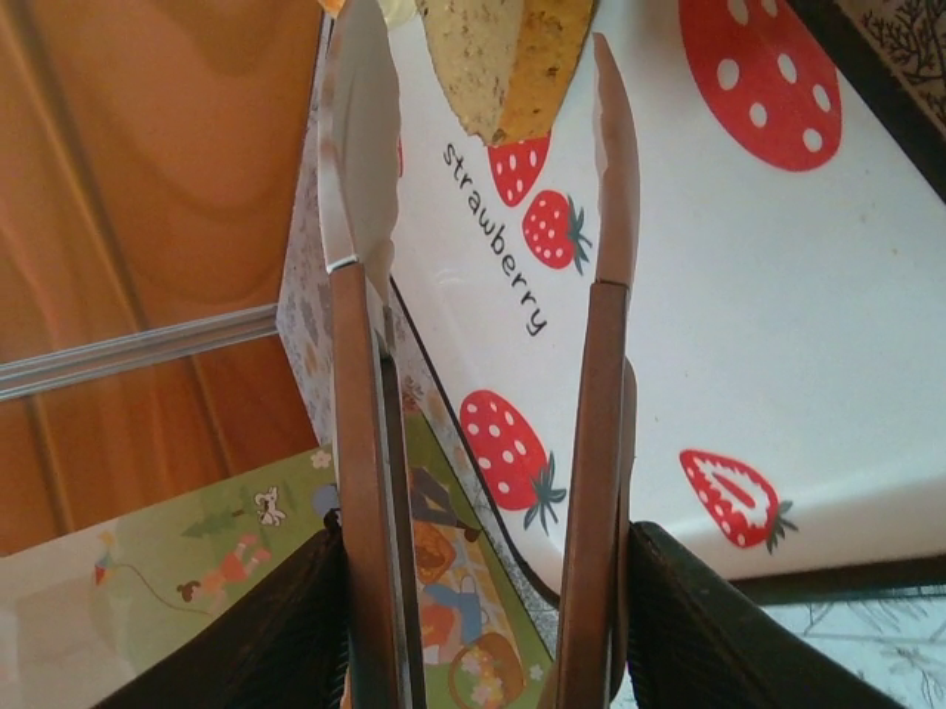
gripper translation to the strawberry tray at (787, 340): Right 0.084 metres, up 0.005 metres, forward 0.073 metres
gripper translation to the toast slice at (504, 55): Right 0.007 metres, up 0.076 metres, forward 0.142 metres
